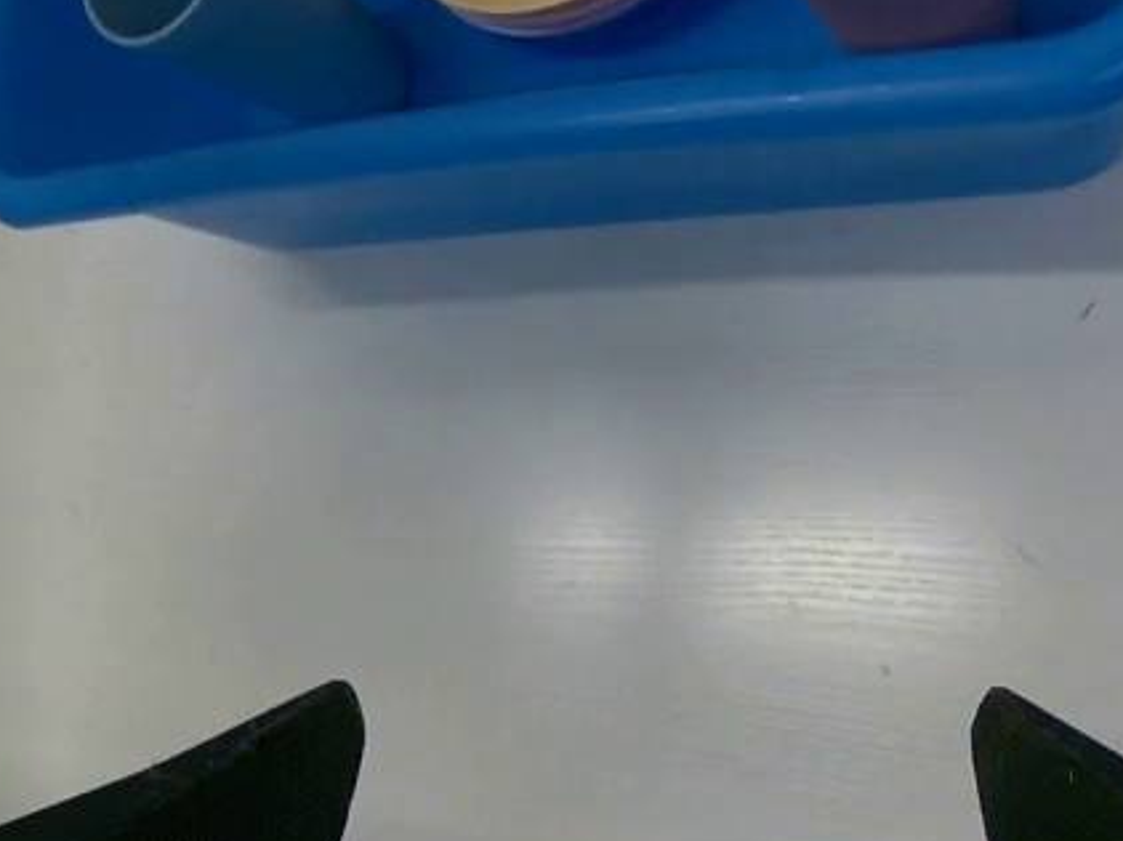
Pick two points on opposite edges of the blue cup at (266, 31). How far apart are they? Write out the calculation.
Real size ≈ 13.1 cm
Edge pixels: (99, 31), (392, 31)
Size in pixels = 392 - 99 = 293 px
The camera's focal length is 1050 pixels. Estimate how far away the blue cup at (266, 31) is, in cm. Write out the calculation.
Distance = focal length × real size / size in pixels = 1050 × 13.1 / 293 = 46.9 cm
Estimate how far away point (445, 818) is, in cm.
50.4
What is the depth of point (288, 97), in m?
0.485
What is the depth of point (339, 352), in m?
0.544
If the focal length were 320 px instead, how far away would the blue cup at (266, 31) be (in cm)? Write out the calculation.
Distance = focal length × real size / size in pixels = 320 × 13.1 / 293 = 14.3 cm
